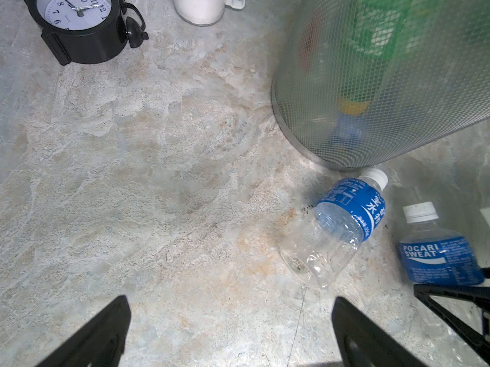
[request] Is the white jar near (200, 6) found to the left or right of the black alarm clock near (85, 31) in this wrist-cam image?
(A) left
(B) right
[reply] (B)
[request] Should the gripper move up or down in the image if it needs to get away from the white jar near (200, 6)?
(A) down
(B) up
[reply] (A)
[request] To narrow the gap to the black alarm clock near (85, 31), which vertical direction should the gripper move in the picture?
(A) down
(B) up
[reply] (B)
